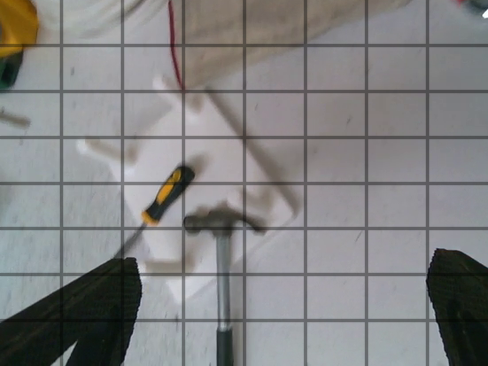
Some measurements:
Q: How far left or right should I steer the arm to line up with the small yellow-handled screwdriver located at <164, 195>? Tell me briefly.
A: Something like 9.6 centimetres to the left.
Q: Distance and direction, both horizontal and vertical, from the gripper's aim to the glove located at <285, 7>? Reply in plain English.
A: Needs 0.5 centimetres to the right and 4.8 centimetres up to point at the glove located at <285, 7>.
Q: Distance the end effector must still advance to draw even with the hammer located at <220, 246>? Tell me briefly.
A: The hammer located at <220, 246>: 14.0 centimetres.
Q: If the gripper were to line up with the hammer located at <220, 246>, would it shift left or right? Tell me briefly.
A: Easy: left.
